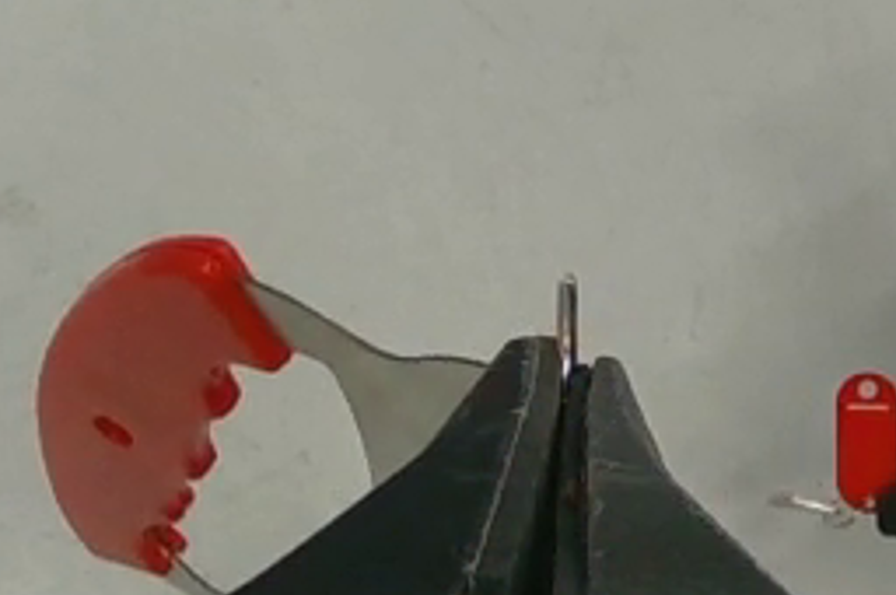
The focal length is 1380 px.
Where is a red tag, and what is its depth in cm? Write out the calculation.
Position in the image: (869, 407)
Edge pixels: (869, 372), (869, 509)
Apparent span = 509 - 372 = 137 px
Actual span ≈ 4.7 cm
Depth = focal length · actual span / apparent span = 1380 · 4.7 / 137 = 47.3 cm
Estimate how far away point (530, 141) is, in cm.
58.2
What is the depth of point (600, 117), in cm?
60.4
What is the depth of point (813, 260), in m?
0.63
